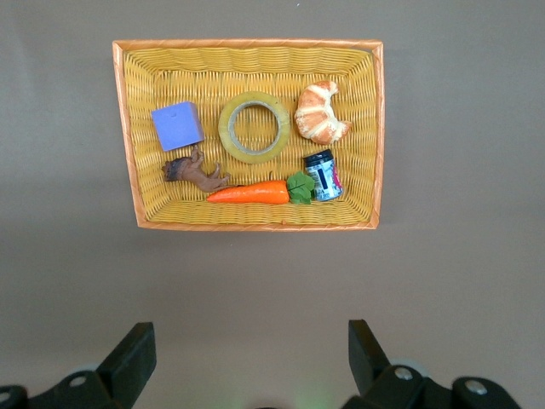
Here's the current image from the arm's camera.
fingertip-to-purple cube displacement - 13 centimeters to the left, 14 centimeters up, 35 centimeters forward
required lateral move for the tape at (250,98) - left
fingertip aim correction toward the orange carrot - 1 centimeter to the right, 4 centimeters up
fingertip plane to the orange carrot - 39 centimeters
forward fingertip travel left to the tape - 38 centimeters
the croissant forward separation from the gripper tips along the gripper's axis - 37 centimeters
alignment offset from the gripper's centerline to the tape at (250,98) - 2 centimeters to the left, 19 centimeters up
